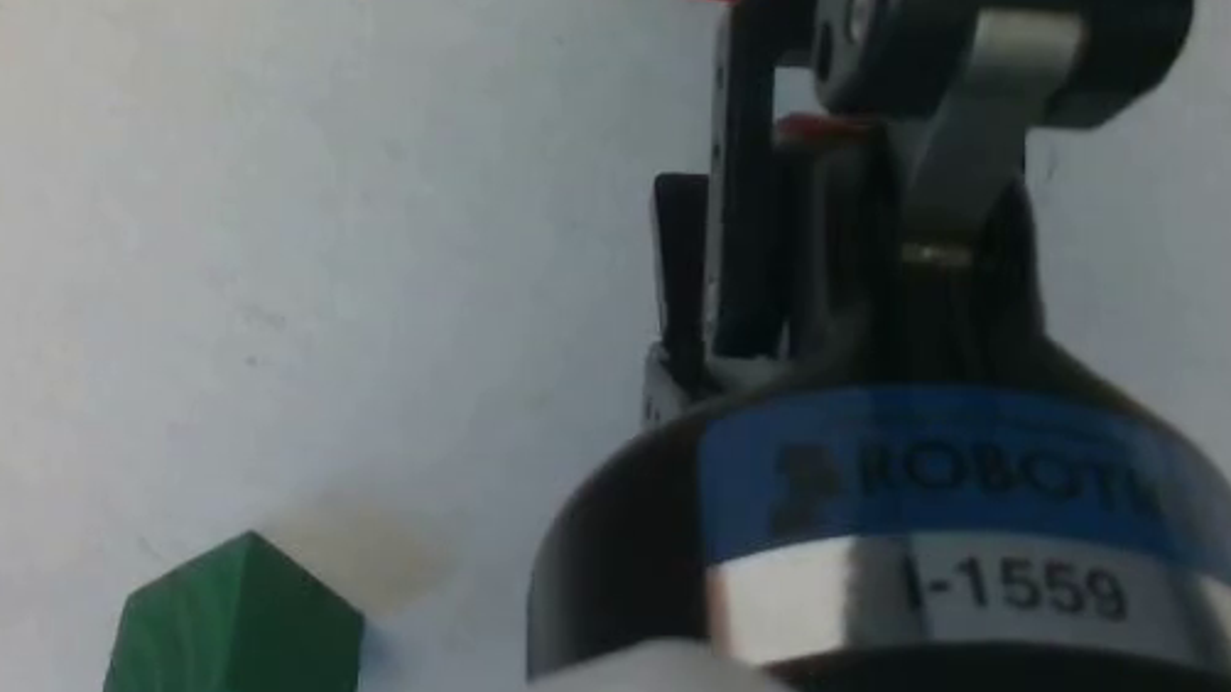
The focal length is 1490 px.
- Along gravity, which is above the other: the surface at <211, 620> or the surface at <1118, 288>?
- It's the surface at <211, 620>.
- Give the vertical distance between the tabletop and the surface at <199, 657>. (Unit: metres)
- It's 0.036 m up.
